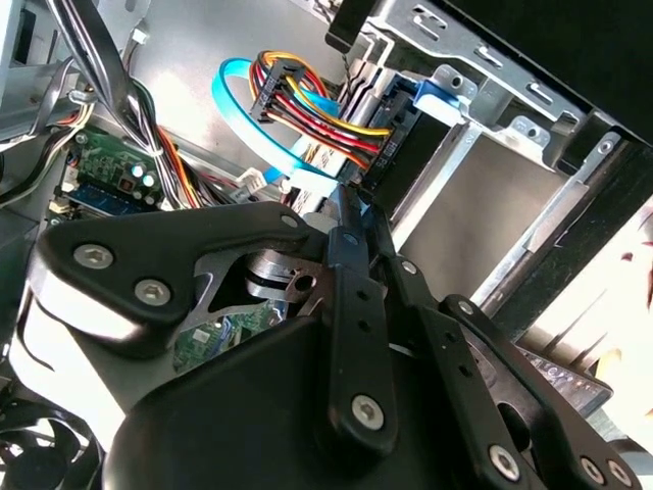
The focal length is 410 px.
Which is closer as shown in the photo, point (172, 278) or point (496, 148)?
point (172, 278)

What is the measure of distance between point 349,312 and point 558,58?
0.106 metres

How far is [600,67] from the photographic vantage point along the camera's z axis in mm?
125

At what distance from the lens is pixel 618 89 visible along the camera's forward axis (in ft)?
0.421

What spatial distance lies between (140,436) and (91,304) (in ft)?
0.079

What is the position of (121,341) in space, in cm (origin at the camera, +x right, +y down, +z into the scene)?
(-3.5, 1.7, 6.8)

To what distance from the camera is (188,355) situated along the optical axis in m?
0.369

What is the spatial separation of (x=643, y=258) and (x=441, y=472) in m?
0.375

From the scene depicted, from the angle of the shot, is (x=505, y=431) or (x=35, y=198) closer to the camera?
(x=505, y=431)

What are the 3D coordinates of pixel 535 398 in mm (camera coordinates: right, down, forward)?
(49, 36, 92)

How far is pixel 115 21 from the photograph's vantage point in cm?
21.2

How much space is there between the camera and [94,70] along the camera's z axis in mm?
190

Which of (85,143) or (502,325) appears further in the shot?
(85,143)

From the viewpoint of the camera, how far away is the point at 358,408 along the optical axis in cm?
6.4

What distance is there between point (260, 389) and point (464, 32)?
119 mm

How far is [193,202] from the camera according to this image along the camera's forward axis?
0.824 ft

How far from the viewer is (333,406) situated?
2.47 inches

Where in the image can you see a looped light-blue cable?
(231,102)
